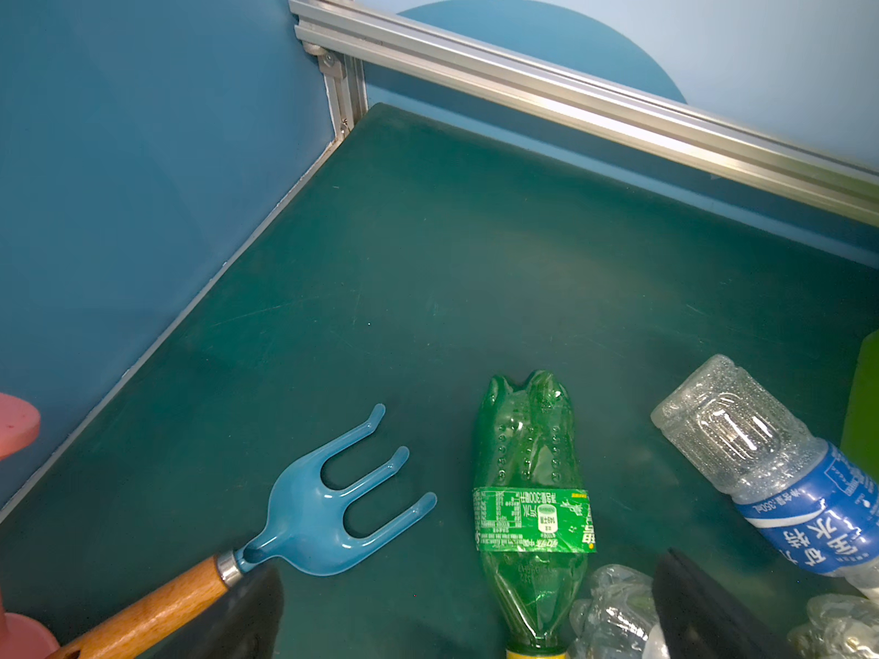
Q1. Which horizontal side of the crushed green bottle located at (530, 456) does the robot's hand occupy in the photo?
Options: right | left
A1. left

Q2. are the fingers sitting to the left of the blue hand rake located at (329, 512)?
Options: Yes | No
A2. No

